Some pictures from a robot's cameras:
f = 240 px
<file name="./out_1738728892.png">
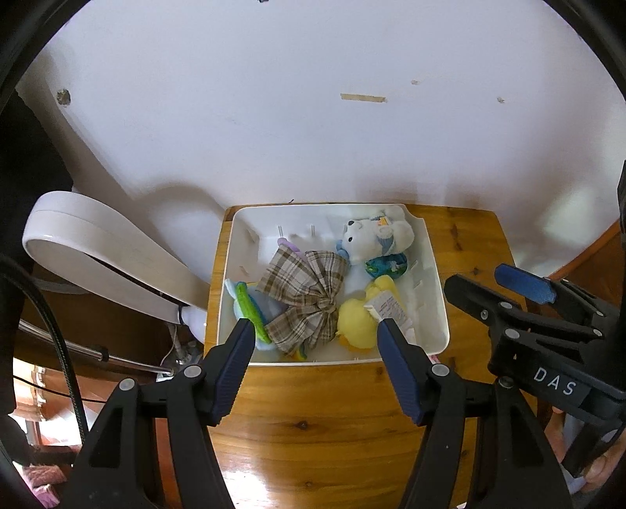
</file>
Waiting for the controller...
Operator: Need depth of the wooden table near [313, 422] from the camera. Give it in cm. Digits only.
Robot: 28.5
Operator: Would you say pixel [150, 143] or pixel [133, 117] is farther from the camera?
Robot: pixel [150, 143]
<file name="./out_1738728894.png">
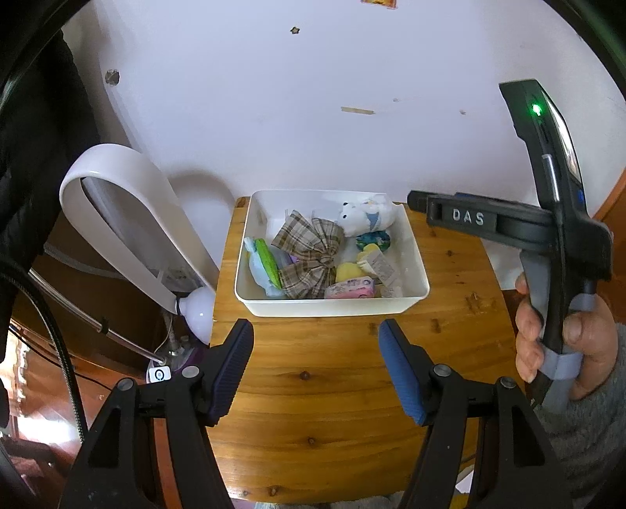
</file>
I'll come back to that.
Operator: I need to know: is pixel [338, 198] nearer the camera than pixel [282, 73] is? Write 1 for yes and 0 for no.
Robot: 0
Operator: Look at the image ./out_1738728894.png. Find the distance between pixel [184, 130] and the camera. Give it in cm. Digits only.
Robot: 36.3
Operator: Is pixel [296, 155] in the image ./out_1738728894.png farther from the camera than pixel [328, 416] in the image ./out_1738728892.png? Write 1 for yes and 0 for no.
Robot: 1
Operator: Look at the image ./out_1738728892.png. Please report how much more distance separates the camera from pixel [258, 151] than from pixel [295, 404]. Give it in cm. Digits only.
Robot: 5.9
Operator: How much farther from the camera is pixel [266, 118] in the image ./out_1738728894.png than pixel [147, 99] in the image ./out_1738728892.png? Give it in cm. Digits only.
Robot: 13.3
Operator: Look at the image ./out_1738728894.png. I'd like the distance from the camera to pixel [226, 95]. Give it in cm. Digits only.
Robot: 32.3
